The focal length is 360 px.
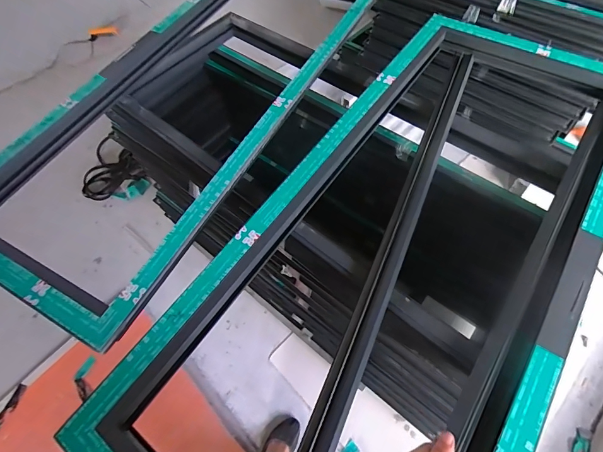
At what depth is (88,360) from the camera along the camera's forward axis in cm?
146.7

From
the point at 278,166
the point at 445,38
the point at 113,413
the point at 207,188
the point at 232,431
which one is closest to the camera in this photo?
the point at 113,413

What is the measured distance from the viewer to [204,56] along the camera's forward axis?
4.315 ft

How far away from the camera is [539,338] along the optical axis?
58.4cm

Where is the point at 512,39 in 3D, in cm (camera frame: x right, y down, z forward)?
(58.7, -52.1, 96.3)

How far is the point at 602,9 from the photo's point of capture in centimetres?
111.4

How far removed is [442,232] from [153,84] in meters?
1.20

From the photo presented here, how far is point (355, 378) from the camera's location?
614 mm

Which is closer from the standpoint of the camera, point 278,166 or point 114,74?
point 114,74

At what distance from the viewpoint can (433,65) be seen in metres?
1.08

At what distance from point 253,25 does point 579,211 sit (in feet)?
3.64

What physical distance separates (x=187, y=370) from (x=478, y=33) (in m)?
1.52

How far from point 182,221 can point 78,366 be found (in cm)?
111.2

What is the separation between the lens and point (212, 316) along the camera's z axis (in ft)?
2.17

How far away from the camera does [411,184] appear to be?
0.80 m

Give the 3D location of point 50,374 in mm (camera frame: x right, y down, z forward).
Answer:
(-993, 581, 1482)

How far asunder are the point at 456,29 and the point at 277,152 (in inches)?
29.77

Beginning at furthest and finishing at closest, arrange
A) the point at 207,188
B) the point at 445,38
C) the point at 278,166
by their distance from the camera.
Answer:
the point at 278,166 → the point at 445,38 → the point at 207,188

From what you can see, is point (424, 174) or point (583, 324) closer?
point (424, 174)

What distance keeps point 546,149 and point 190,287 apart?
156.0 cm

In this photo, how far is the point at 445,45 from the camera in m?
1.03

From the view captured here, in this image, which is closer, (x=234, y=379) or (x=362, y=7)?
(x=362, y=7)

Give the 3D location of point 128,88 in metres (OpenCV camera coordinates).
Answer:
(-0.545, -0.437, 1.125)
